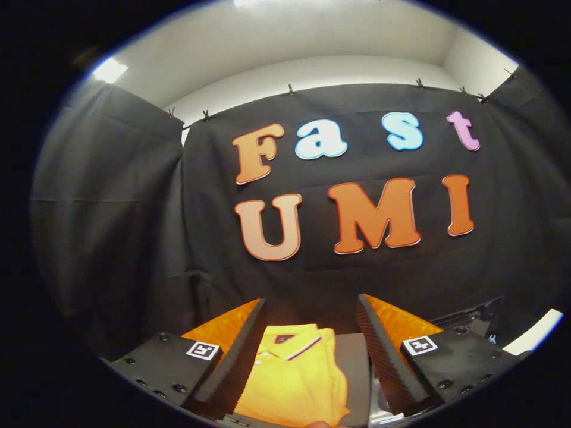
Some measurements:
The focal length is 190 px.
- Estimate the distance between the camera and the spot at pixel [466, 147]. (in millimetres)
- 583 mm
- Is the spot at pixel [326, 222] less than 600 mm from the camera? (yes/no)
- No
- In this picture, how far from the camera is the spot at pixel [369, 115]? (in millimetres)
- 752 mm
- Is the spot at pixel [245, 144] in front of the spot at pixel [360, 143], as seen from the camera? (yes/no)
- No
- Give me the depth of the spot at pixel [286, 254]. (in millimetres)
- 805 mm
